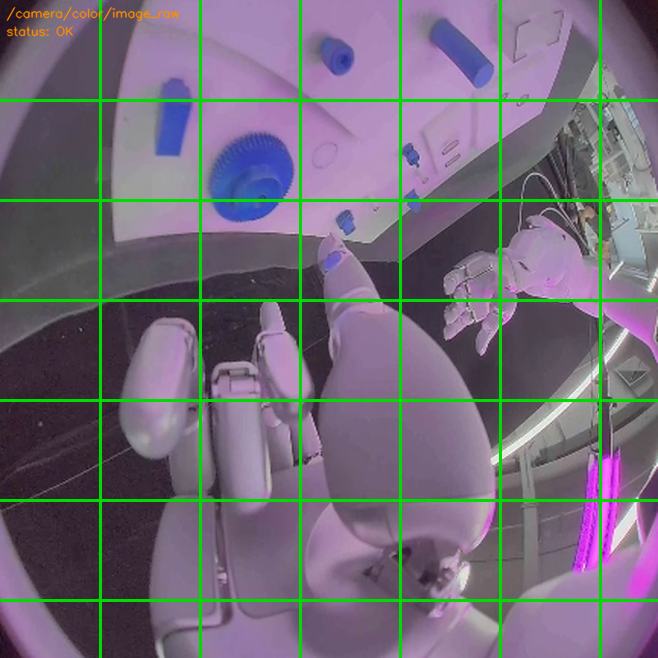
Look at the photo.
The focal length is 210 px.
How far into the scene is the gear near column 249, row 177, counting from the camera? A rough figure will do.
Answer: Around 4 inches.
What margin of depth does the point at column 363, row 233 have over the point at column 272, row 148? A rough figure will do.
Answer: Something like 10 inches.
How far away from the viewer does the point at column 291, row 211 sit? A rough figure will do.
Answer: 8 inches or so.
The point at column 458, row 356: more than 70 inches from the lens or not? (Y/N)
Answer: N
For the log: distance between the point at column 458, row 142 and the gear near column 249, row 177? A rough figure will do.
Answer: Around 10 inches.
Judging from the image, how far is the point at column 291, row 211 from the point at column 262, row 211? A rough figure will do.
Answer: My estimate is 3 inches.
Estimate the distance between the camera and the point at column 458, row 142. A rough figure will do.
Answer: Its depth is about 7 inches.
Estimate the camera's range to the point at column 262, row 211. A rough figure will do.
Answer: Somewhere near 5 inches.
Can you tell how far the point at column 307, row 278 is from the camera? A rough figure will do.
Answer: The point at column 307, row 278 sits about 39 inches away.
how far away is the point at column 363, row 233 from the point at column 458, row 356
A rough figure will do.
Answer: Approximately 38 inches.
